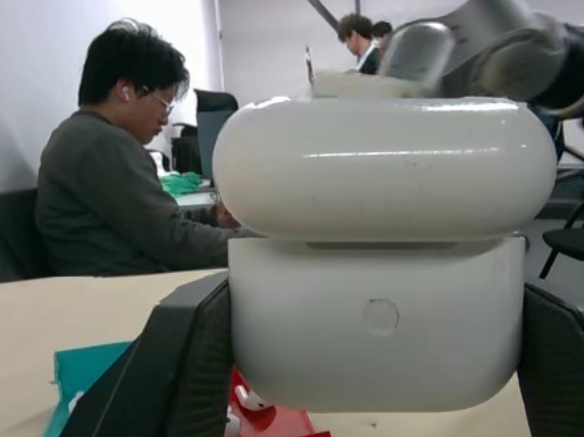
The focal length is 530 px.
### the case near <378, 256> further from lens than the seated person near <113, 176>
No.

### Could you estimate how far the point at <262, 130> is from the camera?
82 millimetres.

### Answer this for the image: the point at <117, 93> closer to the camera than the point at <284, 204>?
No.

